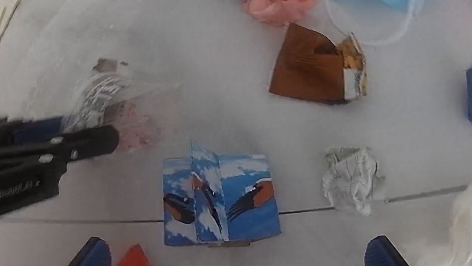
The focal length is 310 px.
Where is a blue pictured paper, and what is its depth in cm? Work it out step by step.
Position in the image: (219, 199)
Endpoints: (163, 195), (273, 191)
Span in pixels = sqrt((273 - 163)**2 + (195 - 191)**2) = 110 px
Actual span ~ 6.2 cm
Distance from the camera = focal length * actual span / span in pixels = 310 * 6.2 / 110 = 17.5 cm
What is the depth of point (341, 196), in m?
0.163
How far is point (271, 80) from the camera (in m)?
0.209
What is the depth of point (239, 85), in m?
0.221
